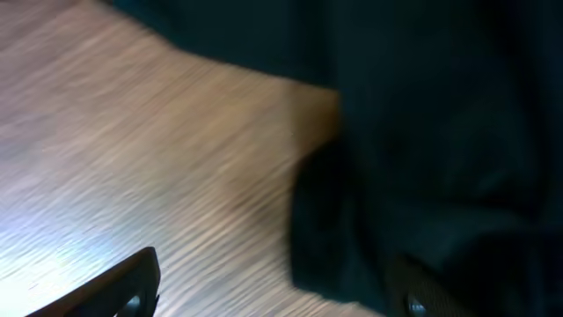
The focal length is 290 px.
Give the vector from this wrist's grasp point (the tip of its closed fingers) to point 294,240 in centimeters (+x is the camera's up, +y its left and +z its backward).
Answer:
(-0.6, -0.8, -4.4)

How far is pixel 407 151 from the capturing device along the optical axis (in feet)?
0.476

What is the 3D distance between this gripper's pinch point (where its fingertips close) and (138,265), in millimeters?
42

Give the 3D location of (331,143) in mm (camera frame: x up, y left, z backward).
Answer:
(7, -26, -141)

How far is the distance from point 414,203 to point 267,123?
0.085 m

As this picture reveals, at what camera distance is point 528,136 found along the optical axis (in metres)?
0.149

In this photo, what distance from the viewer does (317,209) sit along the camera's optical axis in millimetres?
139

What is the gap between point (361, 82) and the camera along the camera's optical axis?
0.464 ft

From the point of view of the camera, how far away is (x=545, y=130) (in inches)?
5.80

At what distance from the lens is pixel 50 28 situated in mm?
129

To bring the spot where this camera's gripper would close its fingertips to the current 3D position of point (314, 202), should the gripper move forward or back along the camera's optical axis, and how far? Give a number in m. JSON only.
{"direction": "forward", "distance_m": 0.045}

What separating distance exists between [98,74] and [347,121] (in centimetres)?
11.9

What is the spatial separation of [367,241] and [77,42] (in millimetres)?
165

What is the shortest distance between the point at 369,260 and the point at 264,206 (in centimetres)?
5.8

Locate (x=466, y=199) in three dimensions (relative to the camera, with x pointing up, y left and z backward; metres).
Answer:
(-0.022, -0.098, -0.147)

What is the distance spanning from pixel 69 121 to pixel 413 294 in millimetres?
152

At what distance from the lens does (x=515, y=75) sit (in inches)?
5.87

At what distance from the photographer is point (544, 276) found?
14.7 centimetres

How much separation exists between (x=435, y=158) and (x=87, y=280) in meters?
0.179

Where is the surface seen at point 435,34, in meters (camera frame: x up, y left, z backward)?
(0.063, -0.081, -0.146)

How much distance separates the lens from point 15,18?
127mm

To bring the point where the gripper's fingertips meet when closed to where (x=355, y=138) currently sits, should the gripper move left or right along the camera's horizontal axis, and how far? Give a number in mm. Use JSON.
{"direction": "right", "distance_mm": 38}
